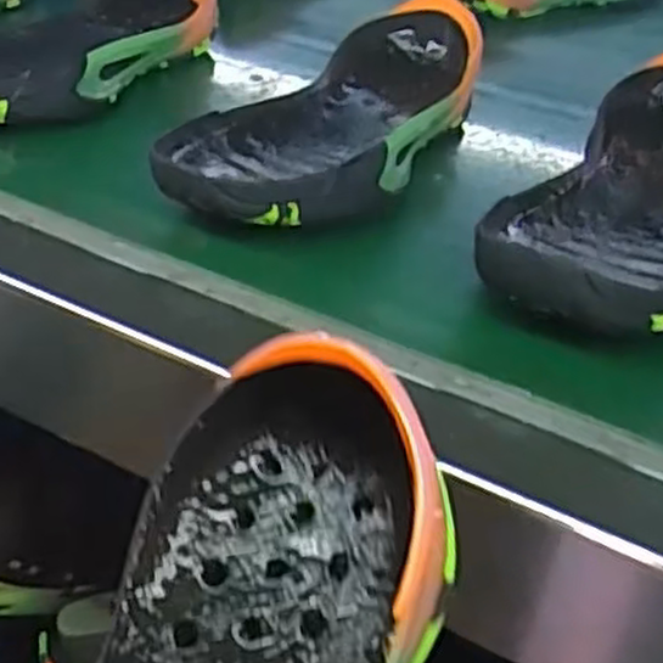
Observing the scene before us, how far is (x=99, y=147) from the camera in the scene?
0.48m

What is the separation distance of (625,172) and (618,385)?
132mm

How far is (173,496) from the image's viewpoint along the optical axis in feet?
0.85

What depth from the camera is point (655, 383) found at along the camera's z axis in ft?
1.29

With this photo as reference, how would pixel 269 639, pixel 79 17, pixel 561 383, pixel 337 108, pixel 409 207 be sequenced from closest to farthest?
pixel 269 639 → pixel 561 383 → pixel 409 207 → pixel 337 108 → pixel 79 17

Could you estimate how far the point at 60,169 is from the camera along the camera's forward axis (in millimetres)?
461

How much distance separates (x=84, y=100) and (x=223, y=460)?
0.988 ft

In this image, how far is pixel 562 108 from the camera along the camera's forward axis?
1.906ft

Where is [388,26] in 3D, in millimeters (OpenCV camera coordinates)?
(34, -182, 555)

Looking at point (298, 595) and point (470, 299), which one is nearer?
point (298, 595)

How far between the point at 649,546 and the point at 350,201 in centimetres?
19.4

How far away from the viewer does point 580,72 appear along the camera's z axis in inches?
24.15

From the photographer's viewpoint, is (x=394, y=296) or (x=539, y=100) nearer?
(x=394, y=296)

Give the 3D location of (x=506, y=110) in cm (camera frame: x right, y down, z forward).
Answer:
(10.8, -13.8, 58.9)

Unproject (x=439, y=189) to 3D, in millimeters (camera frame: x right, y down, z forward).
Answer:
(55, -73, 486)

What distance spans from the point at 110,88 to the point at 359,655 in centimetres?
37.7

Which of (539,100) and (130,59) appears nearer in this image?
(130,59)

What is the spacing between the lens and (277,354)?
0.25m

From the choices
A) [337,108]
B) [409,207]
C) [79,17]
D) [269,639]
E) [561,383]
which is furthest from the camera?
[79,17]

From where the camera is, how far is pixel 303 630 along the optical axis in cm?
24.5

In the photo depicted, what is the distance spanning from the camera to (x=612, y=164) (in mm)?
474

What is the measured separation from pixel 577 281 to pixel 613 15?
1.417 ft

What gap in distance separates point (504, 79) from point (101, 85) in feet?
0.86
